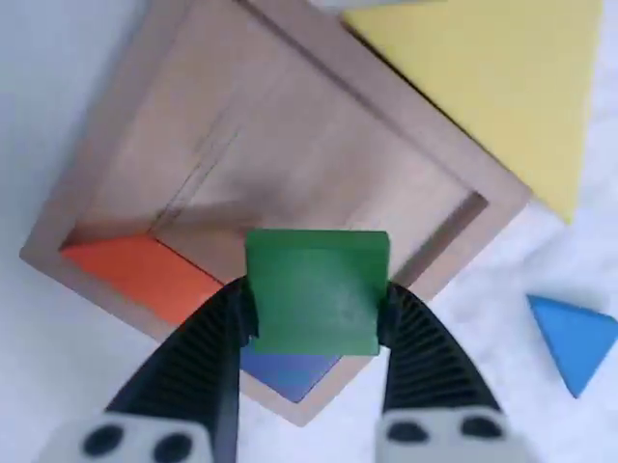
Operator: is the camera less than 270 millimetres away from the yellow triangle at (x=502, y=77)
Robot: yes
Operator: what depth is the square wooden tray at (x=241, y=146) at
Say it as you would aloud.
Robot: one hundred thirty-five millimetres
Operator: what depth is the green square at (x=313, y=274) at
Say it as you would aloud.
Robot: one hundred eighteen millimetres
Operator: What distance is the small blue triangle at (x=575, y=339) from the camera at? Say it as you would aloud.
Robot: one hundred fifty-four millimetres
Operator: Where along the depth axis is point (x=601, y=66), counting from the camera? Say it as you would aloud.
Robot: one hundred twenty-seven millimetres
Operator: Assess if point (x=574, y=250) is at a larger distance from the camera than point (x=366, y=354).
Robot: yes
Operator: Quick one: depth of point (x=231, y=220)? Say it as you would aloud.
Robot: one hundred forty-five millimetres
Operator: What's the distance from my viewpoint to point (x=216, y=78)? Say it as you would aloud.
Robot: one hundred twenty-six millimetres
